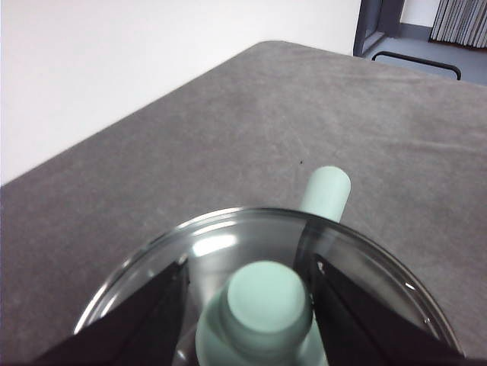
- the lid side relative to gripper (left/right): left
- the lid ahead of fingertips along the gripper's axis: 70 millimetres
